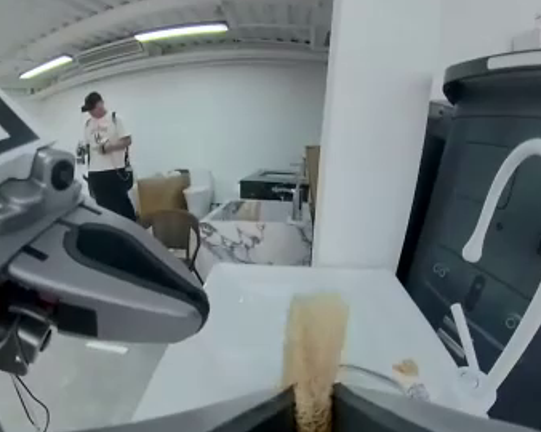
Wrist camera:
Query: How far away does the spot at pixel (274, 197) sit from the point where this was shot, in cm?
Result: 182 centimetres
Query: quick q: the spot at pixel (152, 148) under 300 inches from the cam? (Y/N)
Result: Y
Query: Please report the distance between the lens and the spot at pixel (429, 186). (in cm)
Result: 65 centimetres
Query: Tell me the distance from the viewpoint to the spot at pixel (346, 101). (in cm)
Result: 54 centimetres
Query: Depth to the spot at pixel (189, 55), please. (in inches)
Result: 154 inches
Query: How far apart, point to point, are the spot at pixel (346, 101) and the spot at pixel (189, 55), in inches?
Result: 176 inches
